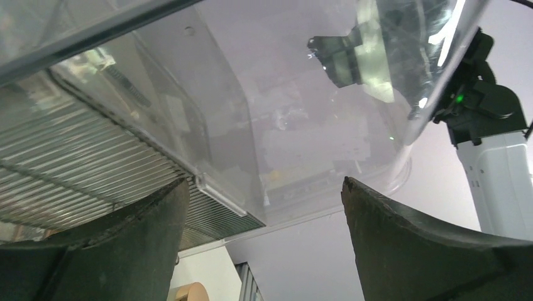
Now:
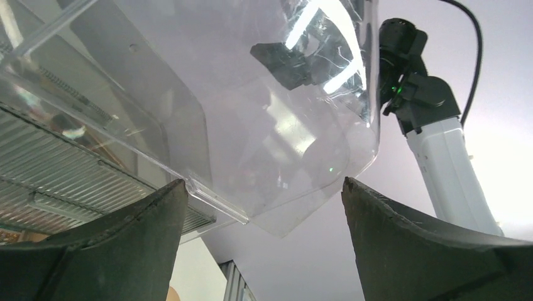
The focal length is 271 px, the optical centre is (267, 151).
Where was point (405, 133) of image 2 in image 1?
[456, 143]
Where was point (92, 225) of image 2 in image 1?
on the gripper
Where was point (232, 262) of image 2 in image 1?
[246, 264]
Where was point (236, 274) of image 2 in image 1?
[249, 277]
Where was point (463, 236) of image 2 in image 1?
on the gripper
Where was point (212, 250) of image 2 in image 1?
[228, 250]
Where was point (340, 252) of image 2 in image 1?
hidden
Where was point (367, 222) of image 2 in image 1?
on the gripper
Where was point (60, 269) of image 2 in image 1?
on the gripper
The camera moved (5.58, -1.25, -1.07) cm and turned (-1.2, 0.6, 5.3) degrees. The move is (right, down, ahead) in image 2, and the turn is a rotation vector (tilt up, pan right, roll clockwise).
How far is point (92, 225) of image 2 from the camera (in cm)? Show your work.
In image 1: it moves with the camera, so can't triangulate
Depth ~ 8.5 cm
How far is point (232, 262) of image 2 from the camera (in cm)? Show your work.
In image 1: (246, 264)
Lens distortion: small
Without the rotation = (246, 264) rotated by (1.2, -0.6, -5.3) degrees = (254, 259)
Parallax in x = 254 - 232 = 22 px
Pixels from centre = 254 - 267 = -13 px
Depth = (focal length * move right - pixels from centre * move ahead) / parallax = (271 * 5.58 - (-13) * (-1.07)) / 22 = (1512.18 - 13.91) / 22 = 1498.27 / 22 = 68.1 cm
